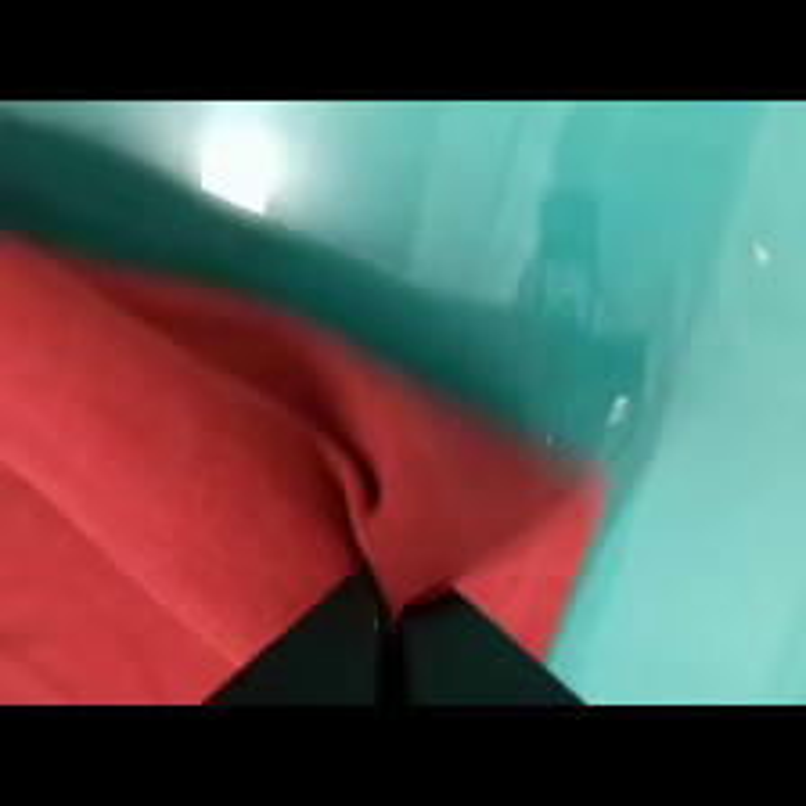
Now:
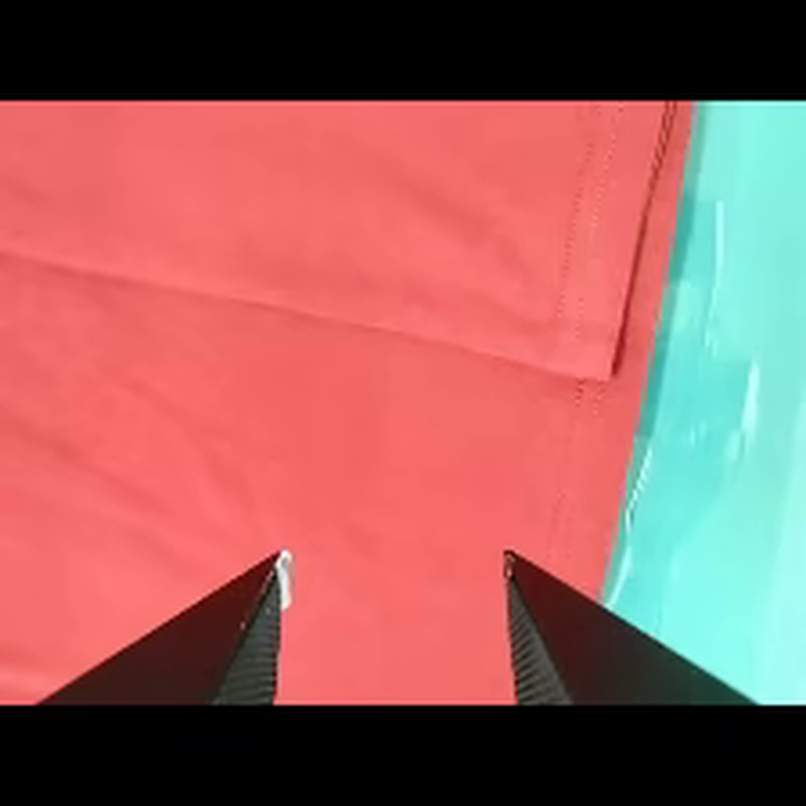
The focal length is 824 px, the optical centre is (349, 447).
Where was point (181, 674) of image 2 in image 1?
on the gripper
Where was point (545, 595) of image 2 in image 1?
on the gripper
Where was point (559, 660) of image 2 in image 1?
on the gripper
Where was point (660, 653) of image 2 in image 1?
on the gripper
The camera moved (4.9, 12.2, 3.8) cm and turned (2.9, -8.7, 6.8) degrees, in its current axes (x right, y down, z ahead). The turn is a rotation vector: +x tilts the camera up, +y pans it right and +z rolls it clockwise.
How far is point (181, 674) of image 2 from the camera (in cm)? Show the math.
In image 1: it moves with the camera, so can't triangulate
Depth by eye ~ 11.4 cm
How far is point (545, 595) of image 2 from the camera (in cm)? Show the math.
In image 1: it moves with the camera, so can't triangulate
Depth by eye ~ 14.5 cm
